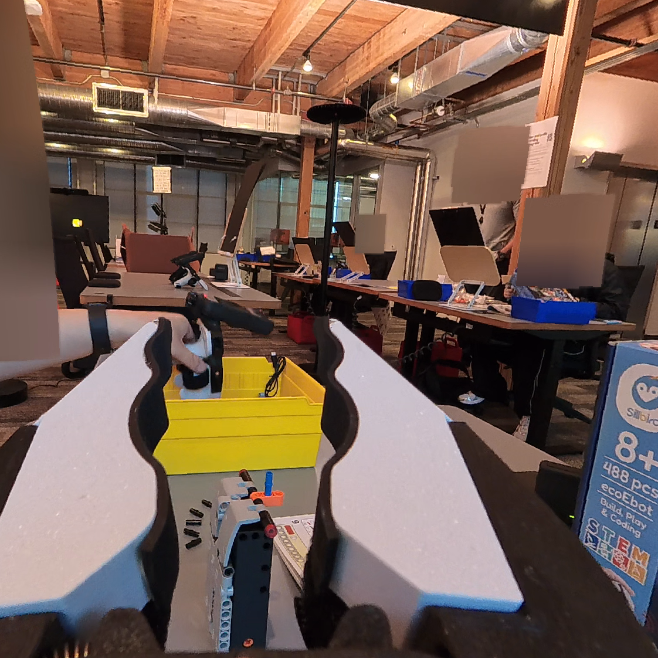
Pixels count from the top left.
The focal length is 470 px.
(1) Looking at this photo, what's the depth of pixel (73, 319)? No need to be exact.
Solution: About 54 cm.
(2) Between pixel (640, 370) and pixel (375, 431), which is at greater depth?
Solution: My answer is pixel (640, 370).
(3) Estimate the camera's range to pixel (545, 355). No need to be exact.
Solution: About 253 cm from the camera.
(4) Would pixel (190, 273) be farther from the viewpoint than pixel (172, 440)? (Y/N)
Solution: Y
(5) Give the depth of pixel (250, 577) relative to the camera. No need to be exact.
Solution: Maybe 29 cm.
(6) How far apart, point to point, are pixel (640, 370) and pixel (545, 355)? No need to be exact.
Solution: Roughly 233 cm in a straight line.
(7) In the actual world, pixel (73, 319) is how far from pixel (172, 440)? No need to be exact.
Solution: Close to 19 cm.
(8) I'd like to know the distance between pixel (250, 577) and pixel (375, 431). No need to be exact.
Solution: I'd say 25 cm.
